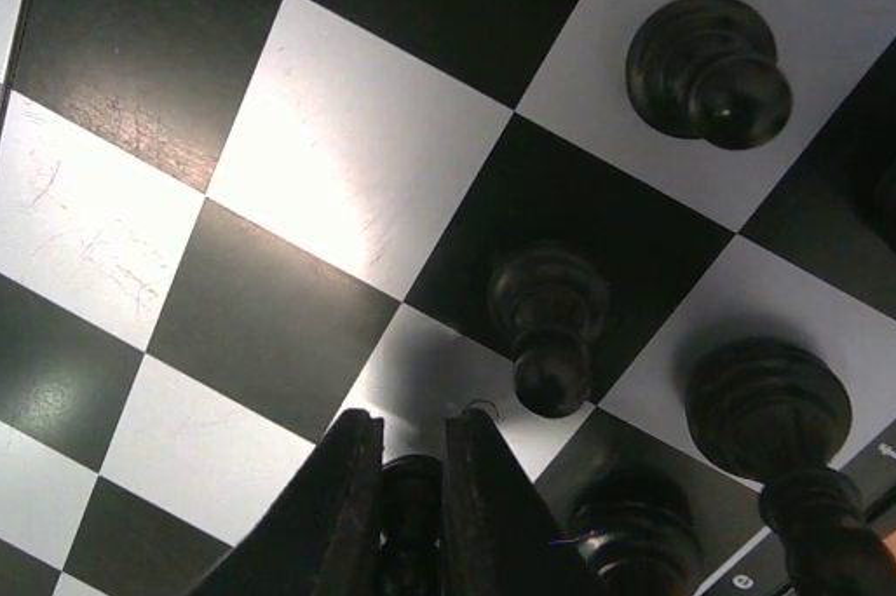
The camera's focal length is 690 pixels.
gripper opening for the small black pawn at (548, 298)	1.2 cm
